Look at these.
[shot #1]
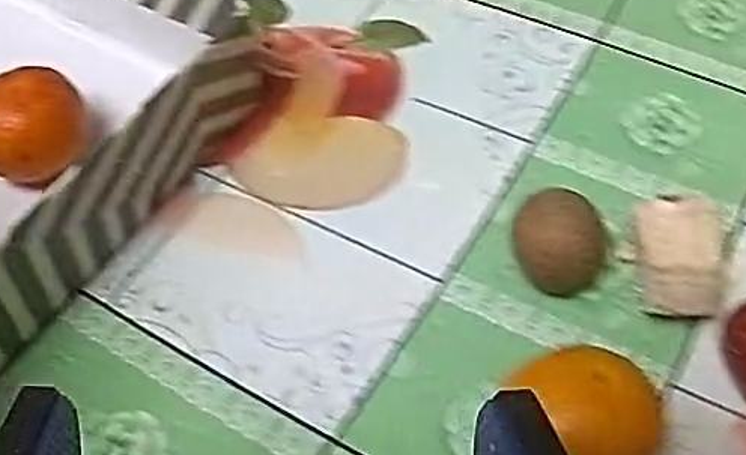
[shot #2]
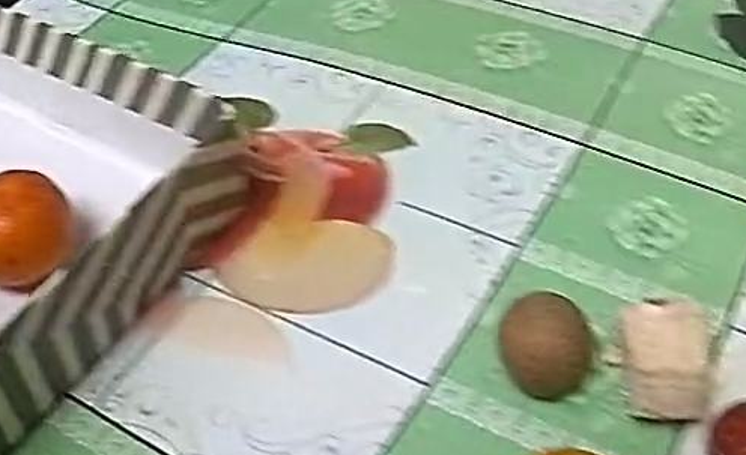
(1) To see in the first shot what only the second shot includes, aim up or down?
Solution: up
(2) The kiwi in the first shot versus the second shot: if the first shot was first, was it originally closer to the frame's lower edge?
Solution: no
